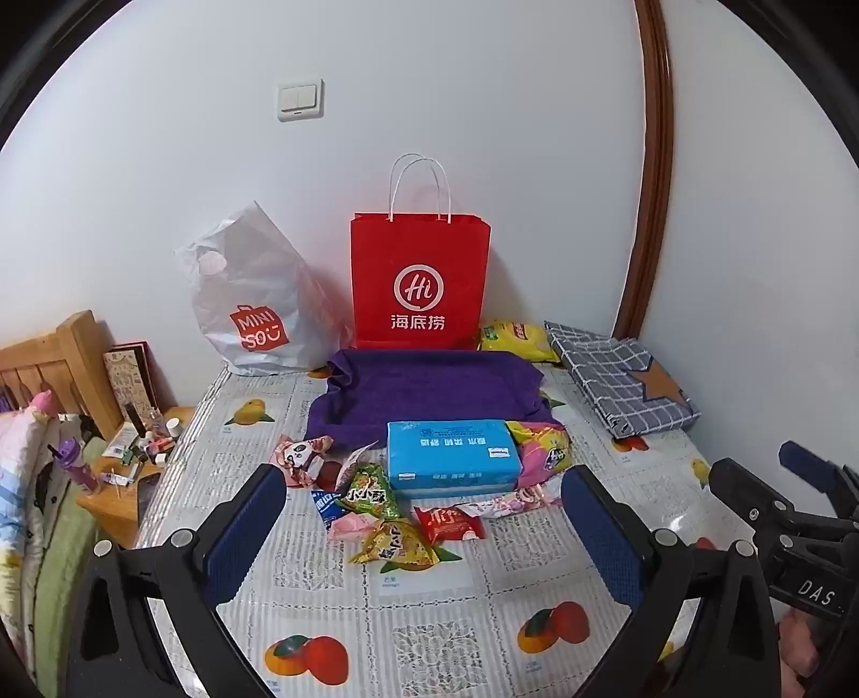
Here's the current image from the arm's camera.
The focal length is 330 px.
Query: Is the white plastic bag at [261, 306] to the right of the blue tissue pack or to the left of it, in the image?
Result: Left
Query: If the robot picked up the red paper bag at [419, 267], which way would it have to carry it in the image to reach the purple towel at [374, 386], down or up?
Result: Down
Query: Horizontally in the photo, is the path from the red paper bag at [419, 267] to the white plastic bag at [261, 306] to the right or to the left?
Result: Left
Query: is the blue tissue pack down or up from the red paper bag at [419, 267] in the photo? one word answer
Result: Down
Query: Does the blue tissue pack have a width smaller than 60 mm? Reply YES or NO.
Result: NO
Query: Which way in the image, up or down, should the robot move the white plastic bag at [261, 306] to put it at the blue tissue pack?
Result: Down
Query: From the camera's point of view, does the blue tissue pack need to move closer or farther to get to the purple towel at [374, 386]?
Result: Farther
